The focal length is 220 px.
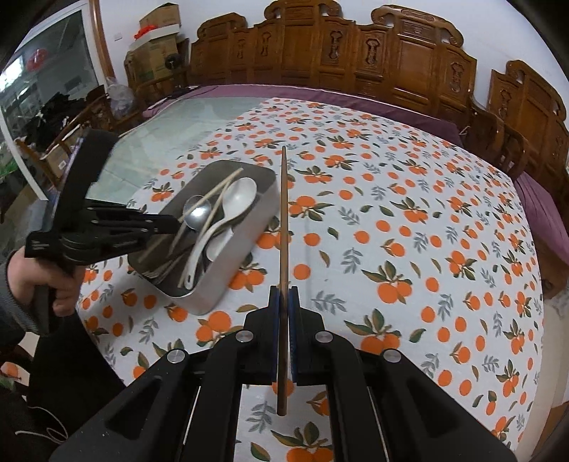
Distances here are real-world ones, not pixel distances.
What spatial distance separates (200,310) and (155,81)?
1.94 metres

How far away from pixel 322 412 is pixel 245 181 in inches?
11.99

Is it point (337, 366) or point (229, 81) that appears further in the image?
point (229, 81)

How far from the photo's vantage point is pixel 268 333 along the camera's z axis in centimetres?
8.4

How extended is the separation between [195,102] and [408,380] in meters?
1.03

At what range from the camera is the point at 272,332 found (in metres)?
0.09

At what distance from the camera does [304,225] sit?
0.30 metres

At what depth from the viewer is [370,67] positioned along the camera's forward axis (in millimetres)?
854

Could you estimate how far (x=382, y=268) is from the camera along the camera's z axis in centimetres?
25.0

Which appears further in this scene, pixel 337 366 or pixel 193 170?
pixel 193 170

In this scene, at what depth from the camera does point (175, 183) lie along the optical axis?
15.17 inches

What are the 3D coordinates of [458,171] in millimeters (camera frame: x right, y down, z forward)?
(412, -161, 371)

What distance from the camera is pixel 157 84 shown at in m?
1.23

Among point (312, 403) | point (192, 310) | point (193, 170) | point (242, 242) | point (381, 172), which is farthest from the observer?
point (193, 170)

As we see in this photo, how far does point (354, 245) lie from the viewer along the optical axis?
10.74 inches

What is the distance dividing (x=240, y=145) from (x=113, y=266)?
1.164 ft

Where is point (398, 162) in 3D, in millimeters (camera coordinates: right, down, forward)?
(235, -157, 382)
